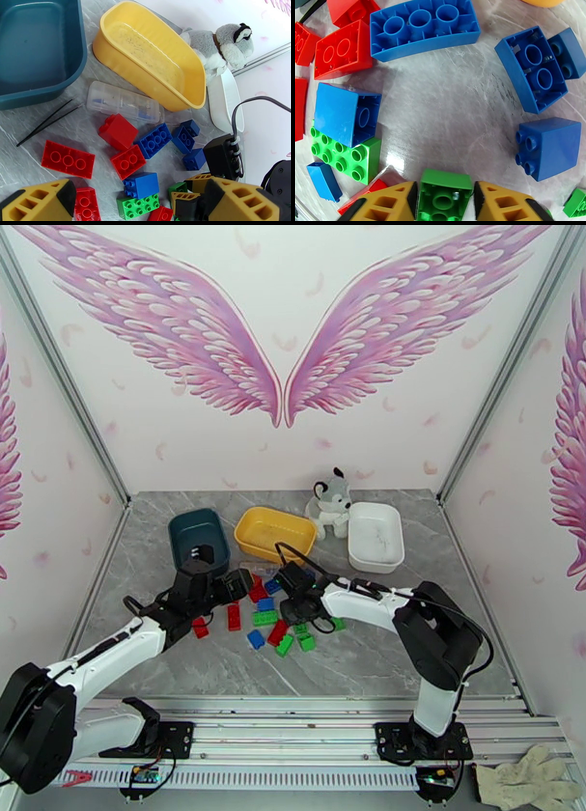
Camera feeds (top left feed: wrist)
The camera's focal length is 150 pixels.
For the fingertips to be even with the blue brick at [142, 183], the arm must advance 7.0 centimetres.
